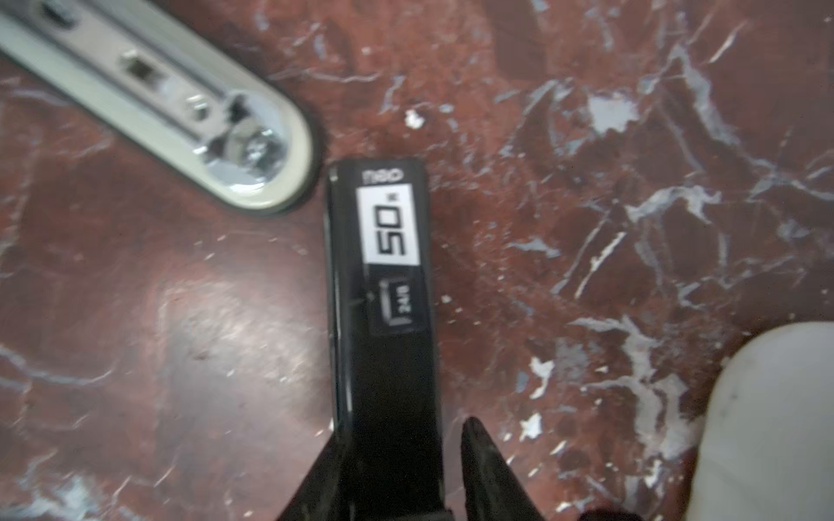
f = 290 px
Q1. Estimate the gripper-frame move that brings the fingertips to the white label @ (386, 203).
a: 0.4 cm left; 6.3 cm up; 2.3 cm forward b: 0.4 cm left; 6.3 cm down; 2.3 cm forward
A1. a

